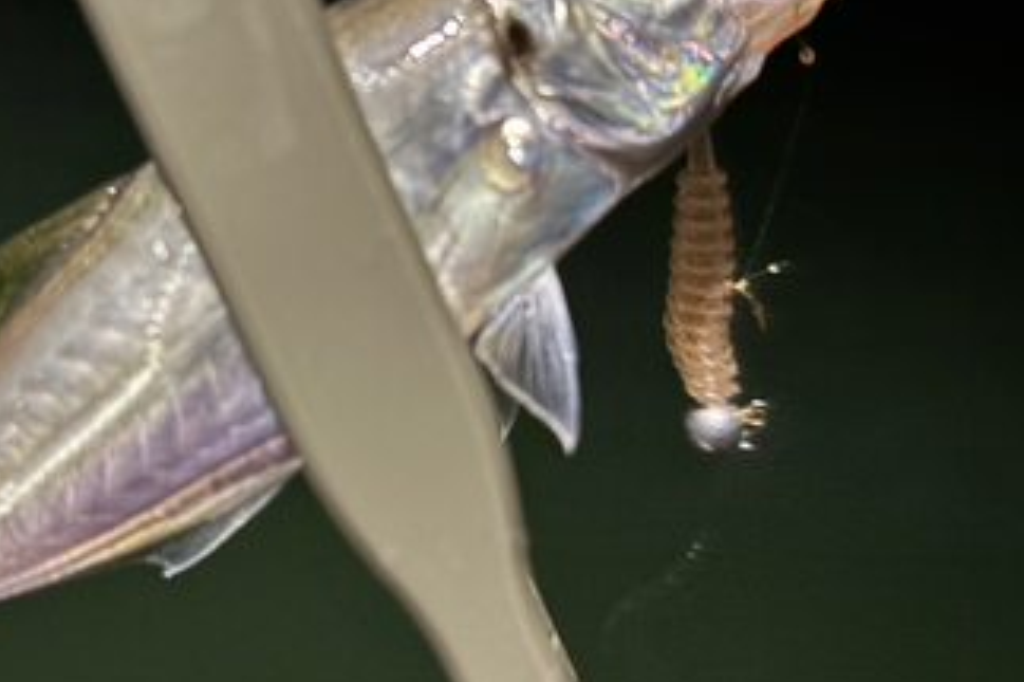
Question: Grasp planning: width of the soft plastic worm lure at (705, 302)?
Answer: 0.008 m

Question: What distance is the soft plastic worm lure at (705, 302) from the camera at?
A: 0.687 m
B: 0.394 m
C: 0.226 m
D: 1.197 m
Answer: C

